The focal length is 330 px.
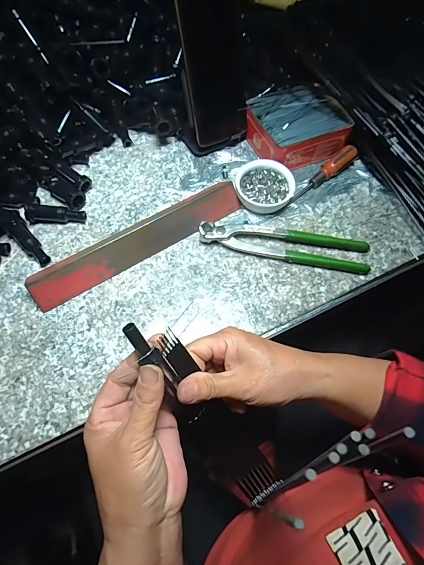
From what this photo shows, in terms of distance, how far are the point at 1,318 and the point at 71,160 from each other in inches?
8.85

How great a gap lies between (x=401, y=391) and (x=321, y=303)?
0.399ft

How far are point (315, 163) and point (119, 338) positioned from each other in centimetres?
34.8

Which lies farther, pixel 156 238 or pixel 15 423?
pixel 156 238

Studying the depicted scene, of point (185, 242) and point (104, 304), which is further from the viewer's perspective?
point (185, 242)

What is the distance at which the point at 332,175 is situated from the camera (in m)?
0.44

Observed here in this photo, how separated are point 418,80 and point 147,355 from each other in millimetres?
462

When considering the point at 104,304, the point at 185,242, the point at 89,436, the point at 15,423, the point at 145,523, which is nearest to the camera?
the point at 145,523

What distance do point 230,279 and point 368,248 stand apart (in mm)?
175

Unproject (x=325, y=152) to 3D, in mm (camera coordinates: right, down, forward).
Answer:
(156, -178, 456)

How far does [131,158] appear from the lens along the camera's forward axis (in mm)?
463

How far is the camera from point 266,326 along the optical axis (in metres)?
0.36

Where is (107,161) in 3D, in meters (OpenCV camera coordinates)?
(-0.144, -0.166, 0.458)

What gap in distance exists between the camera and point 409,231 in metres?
0.42

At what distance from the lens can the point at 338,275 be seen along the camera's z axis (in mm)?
389

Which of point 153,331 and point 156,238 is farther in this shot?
point 156,238

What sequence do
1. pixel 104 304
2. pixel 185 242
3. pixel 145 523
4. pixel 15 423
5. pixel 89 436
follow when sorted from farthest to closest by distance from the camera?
pixel 185 242 > pixel 104 304 > pixel 15 423 > pixel 89 436 > pixel 145 523

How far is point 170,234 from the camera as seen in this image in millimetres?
398

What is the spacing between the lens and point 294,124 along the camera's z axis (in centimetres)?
45.1

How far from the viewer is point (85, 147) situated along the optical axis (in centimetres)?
44.7

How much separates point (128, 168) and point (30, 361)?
27.2 centimetres

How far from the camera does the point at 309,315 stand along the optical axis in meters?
0.37

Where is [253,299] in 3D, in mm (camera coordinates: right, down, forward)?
(47, 19, 371)
